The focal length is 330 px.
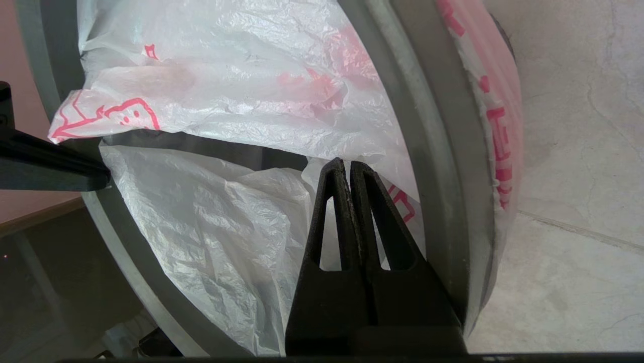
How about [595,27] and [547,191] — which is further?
[547,191]

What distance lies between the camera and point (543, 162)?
0.290 meters

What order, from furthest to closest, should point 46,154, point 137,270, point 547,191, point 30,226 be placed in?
point 30,226, point 547,191, point 137,270, point 46,154

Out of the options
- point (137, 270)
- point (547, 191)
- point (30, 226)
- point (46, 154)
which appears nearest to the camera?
point (46, 154)

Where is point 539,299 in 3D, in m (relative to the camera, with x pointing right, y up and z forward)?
(0.229, -0.123, 0.341)

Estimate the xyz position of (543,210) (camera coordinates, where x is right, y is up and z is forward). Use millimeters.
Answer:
(209, -25, 305)

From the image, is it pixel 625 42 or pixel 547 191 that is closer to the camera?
pixel 625 42

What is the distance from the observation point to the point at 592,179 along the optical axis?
10.77 inches

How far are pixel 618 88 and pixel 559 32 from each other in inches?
2.42

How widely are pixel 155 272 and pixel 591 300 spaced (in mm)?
394

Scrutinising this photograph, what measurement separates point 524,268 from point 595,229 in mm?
77

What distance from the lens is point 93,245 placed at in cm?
77.8

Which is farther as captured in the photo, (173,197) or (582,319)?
(582,319)

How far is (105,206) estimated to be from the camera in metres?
0.232

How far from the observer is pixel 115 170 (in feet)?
0.738

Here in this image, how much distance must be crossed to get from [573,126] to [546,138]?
22 mm

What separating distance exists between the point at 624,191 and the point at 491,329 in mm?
217

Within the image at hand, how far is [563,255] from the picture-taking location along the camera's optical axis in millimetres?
310

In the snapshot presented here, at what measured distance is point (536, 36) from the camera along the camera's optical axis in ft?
0.847

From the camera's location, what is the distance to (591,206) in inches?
11.09

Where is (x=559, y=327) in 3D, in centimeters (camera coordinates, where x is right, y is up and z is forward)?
(25.1, -15.3, 34.0)

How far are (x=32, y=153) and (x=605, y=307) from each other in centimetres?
48.6

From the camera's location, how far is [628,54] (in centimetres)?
23.3
